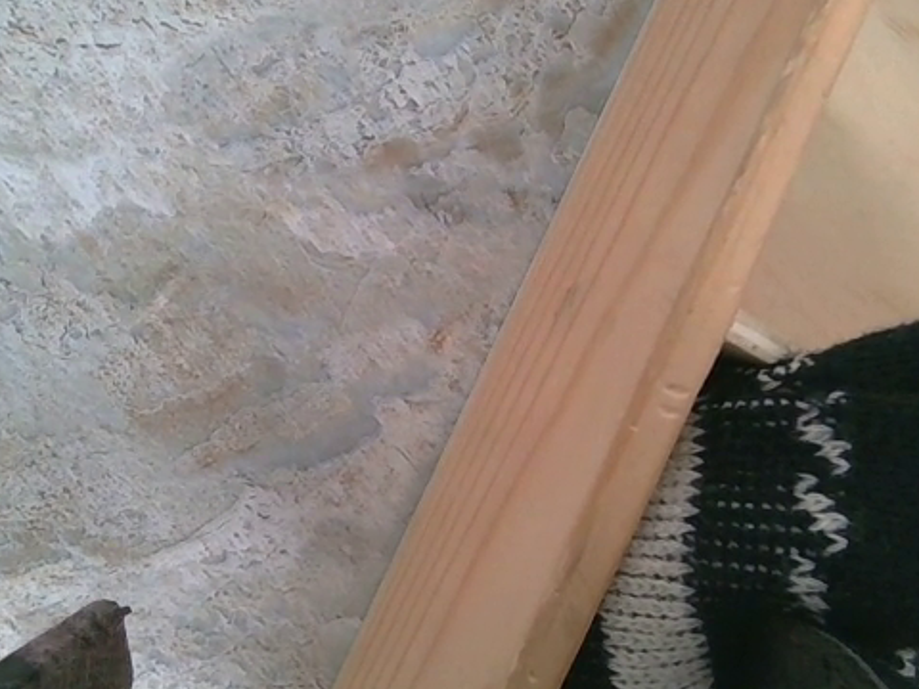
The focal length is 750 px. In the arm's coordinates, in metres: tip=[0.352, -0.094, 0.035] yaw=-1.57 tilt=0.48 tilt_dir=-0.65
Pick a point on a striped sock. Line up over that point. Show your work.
Striped sock: at (883, 475)
Where the gripper would land: (431, 640)
Gap right in the picture ≈ 0.039 m
Gap up in the picture ≈ 0.026 m
Picture right, in the arm's axes = (cos(yaw), sin(yaw)) = (cos(-1.57), sin(-1.57)) = (0.001, -1.000)
Picture up, in the arm's axes = (-sin(yaw), cos(yaw)) = (1.000, 0.001)
Move = gap right × picture right + gap up × picture up = 0.039 × (0.001, -1.000) + 0.026 × (1.000, 0.001) = (0.026, -0.039) m
New position = tip + move = (0.352, -0.094) + (0.026, -0.039) = (0.378, -0.133) m
Distance to move = √(0.026² + (-0.039)²) = 0.047 m
Lined up before moving (within 0.02 m)? 0.047 ≥ 0.02, so no
